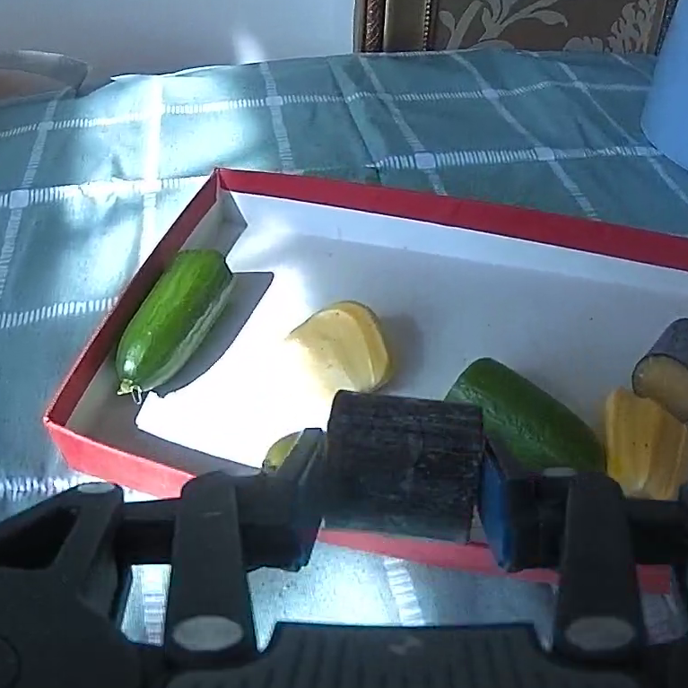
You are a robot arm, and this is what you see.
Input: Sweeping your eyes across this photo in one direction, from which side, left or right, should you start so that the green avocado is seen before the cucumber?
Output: right
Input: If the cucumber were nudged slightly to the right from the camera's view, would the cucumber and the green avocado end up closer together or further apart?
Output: closer together
